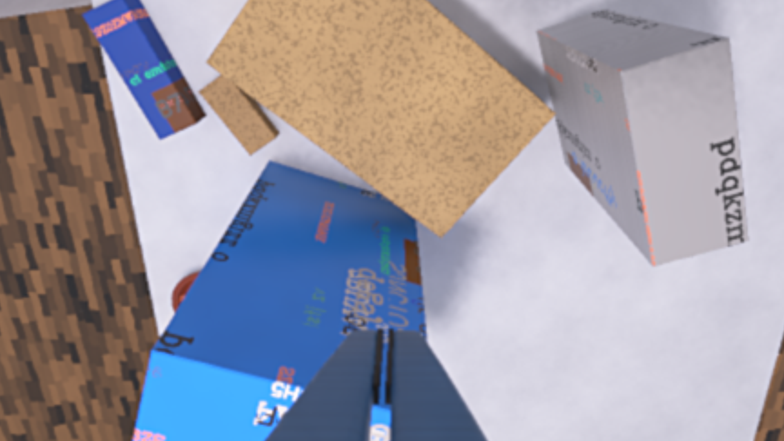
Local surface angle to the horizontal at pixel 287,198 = 90 deg
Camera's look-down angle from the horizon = 66 deg
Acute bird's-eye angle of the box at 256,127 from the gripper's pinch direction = 56 deg
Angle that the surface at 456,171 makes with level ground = 0 deg
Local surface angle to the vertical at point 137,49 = 90 deg
